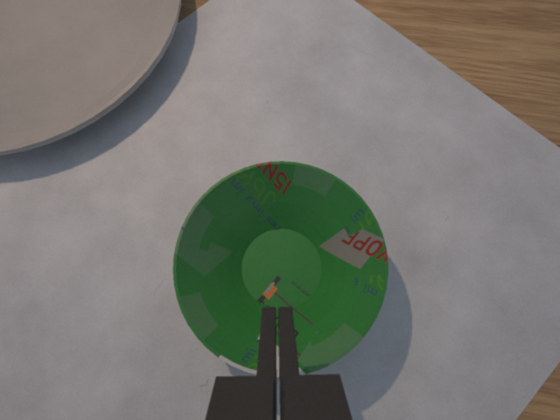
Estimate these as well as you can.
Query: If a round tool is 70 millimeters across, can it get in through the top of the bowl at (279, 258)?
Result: Yes.
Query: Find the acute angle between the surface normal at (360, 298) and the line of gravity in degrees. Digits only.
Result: 48
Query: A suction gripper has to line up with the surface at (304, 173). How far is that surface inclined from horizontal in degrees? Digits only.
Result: 49
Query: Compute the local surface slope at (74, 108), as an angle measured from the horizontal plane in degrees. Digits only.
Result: 1
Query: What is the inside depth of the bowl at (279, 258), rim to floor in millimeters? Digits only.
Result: 35
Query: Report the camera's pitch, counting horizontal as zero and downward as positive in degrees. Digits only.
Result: 72
